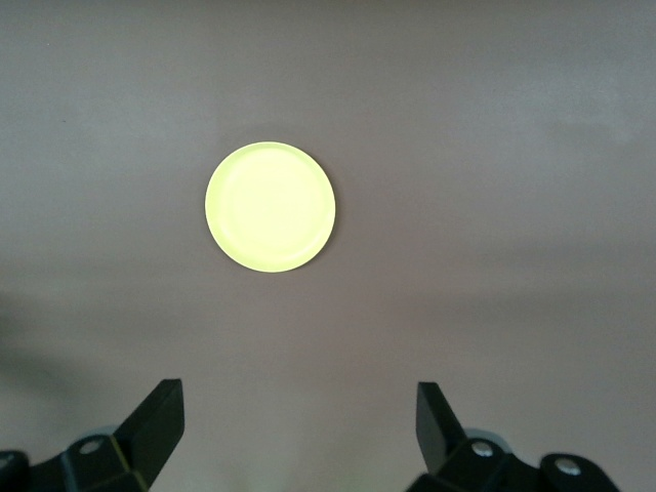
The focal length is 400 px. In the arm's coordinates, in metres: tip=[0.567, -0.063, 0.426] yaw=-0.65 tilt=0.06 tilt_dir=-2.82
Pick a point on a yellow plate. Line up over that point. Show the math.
Yellow plate: pixel (270, 199)
Spot straight below the gripper: (331, 238)
Error right in the image ~ -0.088 m
Error up in the image ~ 0.059 m
Image right, in the arm's axes = (cos(yaw), sin(yaw)) = (cos(-0.65), sin(-0.65)) = (0.796, -0.605)
Image up, in the arm's axes = (-sin(yaw), cos(yaw)) = (0.605, 0.796)
Move = error right * image right + error up * image up = -0.088 * (0.796, -0.605) + 0.059 * (0.605, 0.796) = (-0.034, 0.100) m
Goal = tip + move = (0.567, -0.063) + (-0.034, 0.100) = (0.533, 0.037) m
Distance to move = sqrt((-0.034)**2 + 0.100**2) = 0.106 m
Already lined up (within 0.02 m)? 0.106 >= 0.02, so no
